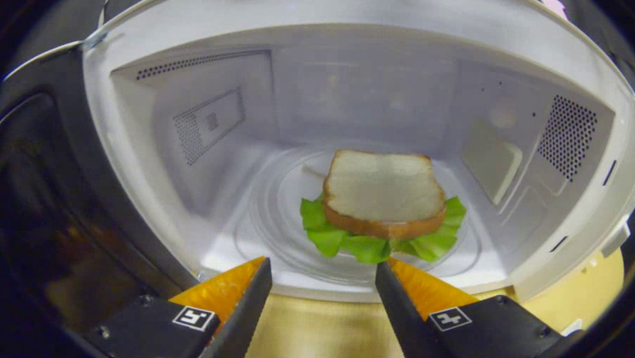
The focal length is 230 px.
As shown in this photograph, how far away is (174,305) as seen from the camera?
67 millimetres

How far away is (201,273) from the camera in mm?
165

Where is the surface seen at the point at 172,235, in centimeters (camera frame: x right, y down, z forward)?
(-10.3, 4.6, 13.2)

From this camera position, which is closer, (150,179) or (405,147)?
(150,179)

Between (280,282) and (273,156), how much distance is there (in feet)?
0.666

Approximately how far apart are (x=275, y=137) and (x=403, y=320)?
1.031 ft

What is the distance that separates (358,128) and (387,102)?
0.063 metres

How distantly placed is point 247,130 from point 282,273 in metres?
0.189

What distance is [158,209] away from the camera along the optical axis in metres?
0.117

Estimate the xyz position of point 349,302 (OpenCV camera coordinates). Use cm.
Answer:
(3.0, 13.0, 17.8)

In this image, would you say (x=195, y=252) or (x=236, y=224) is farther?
(x=236, y=224)

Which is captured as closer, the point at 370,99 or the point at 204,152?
the point at 204,152

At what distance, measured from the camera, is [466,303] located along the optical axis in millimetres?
72

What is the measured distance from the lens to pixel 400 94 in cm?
28.0

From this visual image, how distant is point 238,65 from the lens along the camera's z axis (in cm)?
20.1

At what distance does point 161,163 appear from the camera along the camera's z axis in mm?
117

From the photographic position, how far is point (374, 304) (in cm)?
17.3
